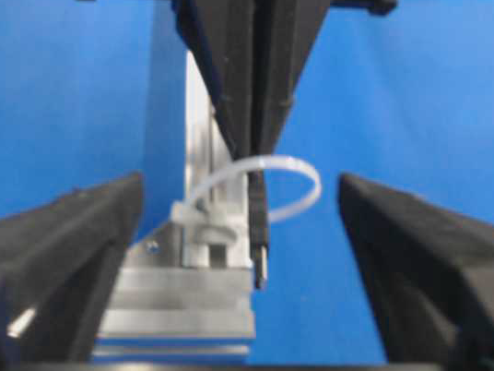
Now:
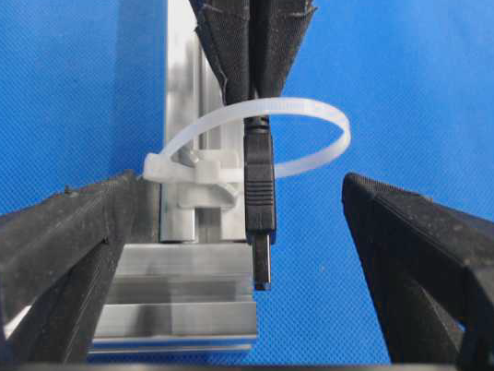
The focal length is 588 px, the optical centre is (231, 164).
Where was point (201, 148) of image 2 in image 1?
[212, 200]
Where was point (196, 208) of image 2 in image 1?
[209, 243]
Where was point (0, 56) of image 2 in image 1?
[57, 136]
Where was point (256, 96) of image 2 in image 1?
[255, 155]
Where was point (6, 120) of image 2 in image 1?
[61, 182]
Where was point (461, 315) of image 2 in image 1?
on the gripper
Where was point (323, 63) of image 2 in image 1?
[306, 149]
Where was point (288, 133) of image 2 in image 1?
[278, 200]
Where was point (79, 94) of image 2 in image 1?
[117, 166]
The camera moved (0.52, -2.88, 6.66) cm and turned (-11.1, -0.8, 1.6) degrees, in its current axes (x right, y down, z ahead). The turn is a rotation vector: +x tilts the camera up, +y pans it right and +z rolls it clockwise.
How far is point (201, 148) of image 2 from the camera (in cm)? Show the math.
Same point in image 1: (212, 200)
Lens distortion: small
With the camera's turn undone = (212, 200) rotated by (11.1, 0.8, -1.6) degrees = (220, 86)
Shift in y = 86 - 148 = -62 px
Pixels from centre = 86 - 164 = -78 px
Depth = (focal length × move down - pixels from centre × move ahead) / shift = (588 × (-2.88) - (-78) × 6.66) / (-62) = (-1693.44 - (-519.48)) / (-62) = -1173.96 / (-62) = 18.9 cm
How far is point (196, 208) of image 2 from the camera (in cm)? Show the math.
Same point in image 1: (209, 243)
Lens distortion: small
With the camera's turn undone = (209, 243) rotated by (11.1, 0.8, -1.6) degrees = (218, 129)
Shift in y = 129 - 208 = -79 px
Pixels from centre = 129 - 164 = -35 px
Depth = (focal length × move down - pixels from centre × move ahead) / shift = (588 × (-2.88) - (-35) × 6.66) / (-79) = (-1693.44 - (-233.1)) / (-79) = -1460.34 / (-79) = 18.5 cm
